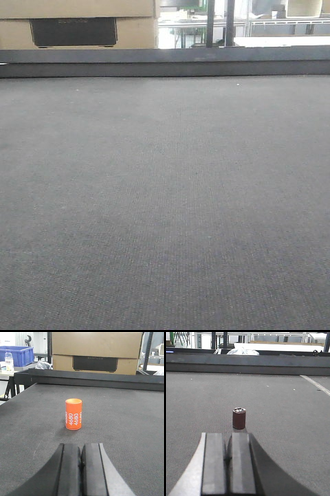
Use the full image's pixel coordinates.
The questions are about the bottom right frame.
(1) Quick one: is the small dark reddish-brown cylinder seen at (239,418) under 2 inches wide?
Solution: yes
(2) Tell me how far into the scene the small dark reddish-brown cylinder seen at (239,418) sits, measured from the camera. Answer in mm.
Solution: roughly 465 millimeters
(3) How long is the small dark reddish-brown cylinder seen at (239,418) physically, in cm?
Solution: roughly 5.1 centimeters
